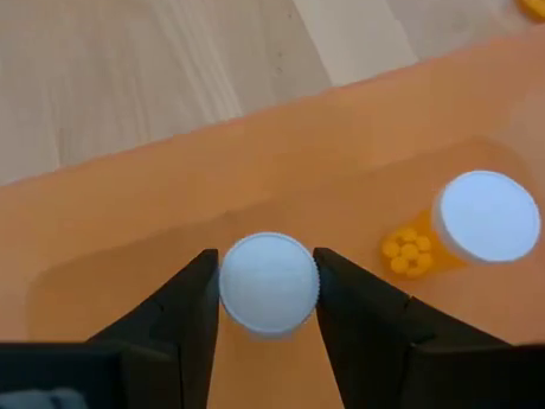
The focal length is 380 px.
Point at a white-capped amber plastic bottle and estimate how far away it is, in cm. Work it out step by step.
Position in the image: (479, 225)
Opposite edges: (451, 182), (465, 265)
Span in the image = √((465 - 451)² + (265 - 182)²) = 84 px
Actual span ≈ 2.3 cm
Depth = focal length × actual span / span in the image = 380 × 2.3 / 84 = 10.4 cm
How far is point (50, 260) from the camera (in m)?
0.172
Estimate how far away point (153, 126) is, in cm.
19.0
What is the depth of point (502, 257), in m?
0.100
